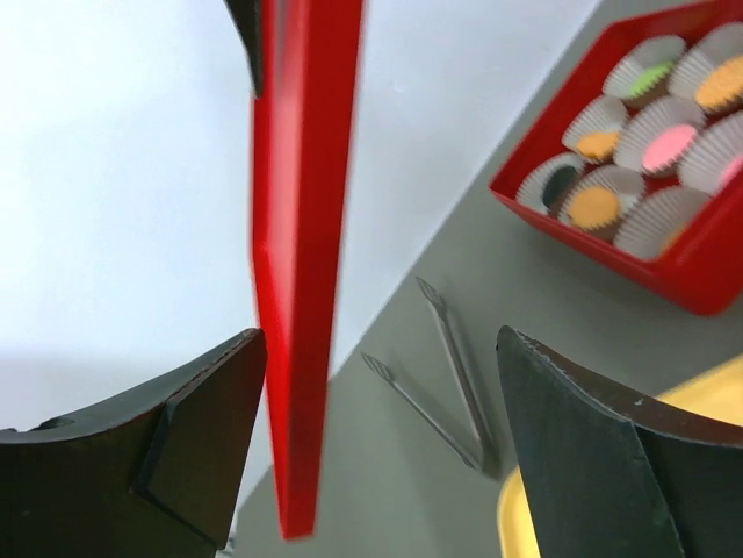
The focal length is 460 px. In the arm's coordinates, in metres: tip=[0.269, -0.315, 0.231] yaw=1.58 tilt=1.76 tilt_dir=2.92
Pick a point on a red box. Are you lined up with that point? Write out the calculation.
Red box: at (614, 250)
Where the gripper would land if lowered vertically: (729, 551)
Gap right in the image ≈ 0.056 m, after correcting for the viewing angle (in raw pixels, the point is left of the landing spot)
Gap up in the image ≈ 0.146 m
Image right, in the arm's axes = (cos(yaw), sin(yaw)) = (cos(1.58), sin(1.58)) = (-0.009, 1.000)
Image up, in the arm's axes = (-sin(yaw), cos(yaw)) = (-1.000, -0.009)
Move = gap right × image right + gap up × image up = 0.056 × (-0.009, 1.000) + 0.146 × (-1.000, -0.009) = (-0.147, 0.055) m
New position = tip + move = (0.269, -0.315) + (-0.147, 0.055) = (0.122, -0.260) m
Distance to move = √((-0.147)² + 0.055²) = 0.157 m
Lined up (within 0.02 m)? 0.157 ≥ 0.02, so no
